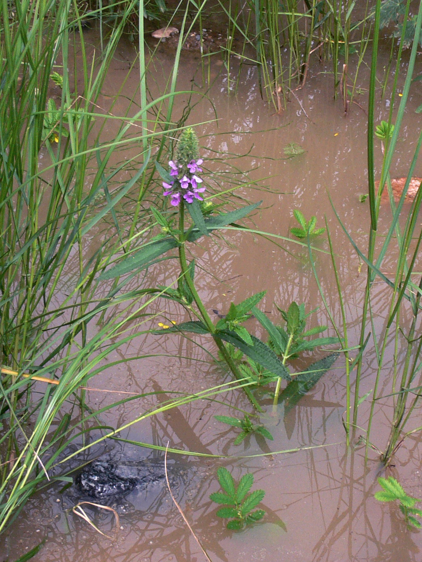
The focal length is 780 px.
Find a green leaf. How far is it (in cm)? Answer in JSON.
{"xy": [257, 353], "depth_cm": 85.5}
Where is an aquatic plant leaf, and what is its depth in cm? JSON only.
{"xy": [140, 258], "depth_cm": 81.0}
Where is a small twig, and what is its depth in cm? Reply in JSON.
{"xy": [89, 521], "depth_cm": 76.4}
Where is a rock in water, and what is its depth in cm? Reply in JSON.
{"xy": [119, 477], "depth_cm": 86.8}
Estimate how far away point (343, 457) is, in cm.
89.3
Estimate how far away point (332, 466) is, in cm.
88.8
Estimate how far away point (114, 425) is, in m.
0.931
